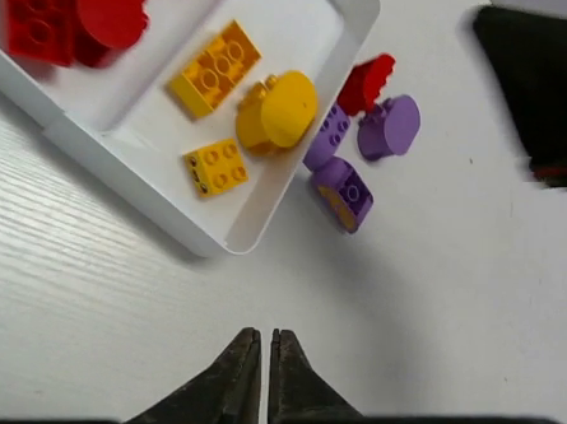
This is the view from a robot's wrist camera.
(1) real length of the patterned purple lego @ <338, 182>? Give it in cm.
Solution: Around 5.7 cm.
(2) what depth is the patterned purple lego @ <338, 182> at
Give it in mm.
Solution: Around 409 mm.
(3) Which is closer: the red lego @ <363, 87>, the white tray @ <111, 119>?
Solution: The white tray.
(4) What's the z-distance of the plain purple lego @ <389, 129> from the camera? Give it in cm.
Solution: Around 43.8 cm.
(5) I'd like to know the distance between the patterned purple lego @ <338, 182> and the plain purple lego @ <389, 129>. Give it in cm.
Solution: Around 7.7 cm.
